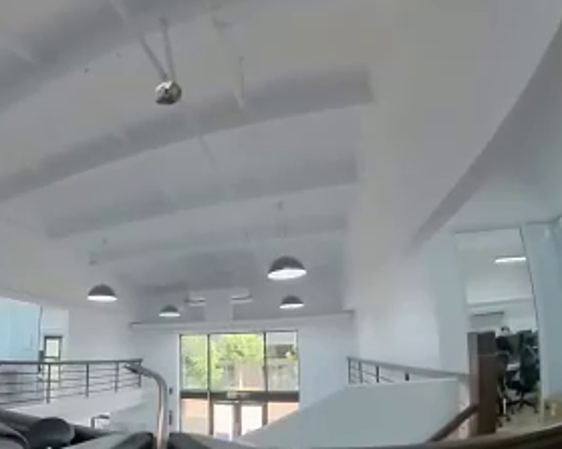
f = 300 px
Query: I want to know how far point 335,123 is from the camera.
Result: 3.78 m
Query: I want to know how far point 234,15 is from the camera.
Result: 2.09 m
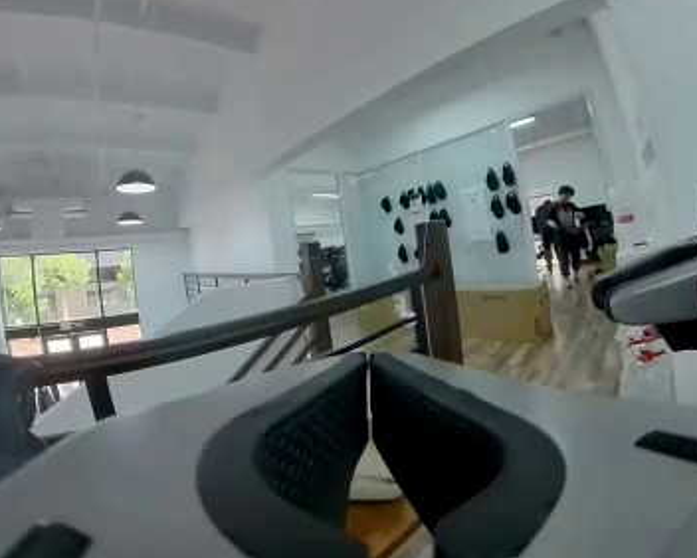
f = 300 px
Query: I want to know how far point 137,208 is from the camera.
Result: 5.08 m
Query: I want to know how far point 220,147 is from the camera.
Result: 3.83 m
